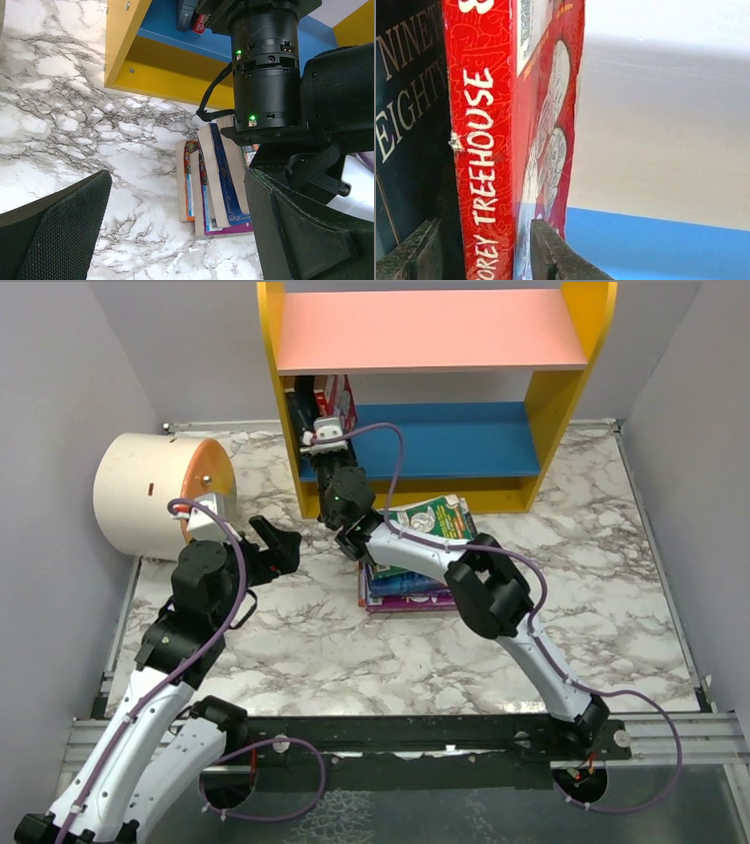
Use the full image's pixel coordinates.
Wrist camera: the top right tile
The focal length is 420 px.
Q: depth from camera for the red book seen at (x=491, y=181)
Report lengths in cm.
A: 10.7 cm.
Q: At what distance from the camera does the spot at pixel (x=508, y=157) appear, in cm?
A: 10.4 cm.
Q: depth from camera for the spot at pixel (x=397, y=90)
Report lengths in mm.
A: 125 mm.
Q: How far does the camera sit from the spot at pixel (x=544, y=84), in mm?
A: 143 mm.
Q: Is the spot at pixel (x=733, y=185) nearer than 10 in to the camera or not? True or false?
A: False.
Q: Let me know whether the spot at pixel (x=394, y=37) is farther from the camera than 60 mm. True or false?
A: True.
